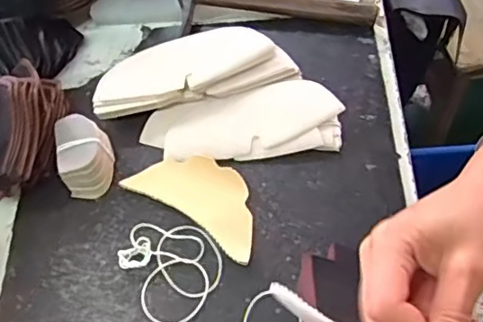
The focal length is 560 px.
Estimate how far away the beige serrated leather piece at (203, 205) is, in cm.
49.8
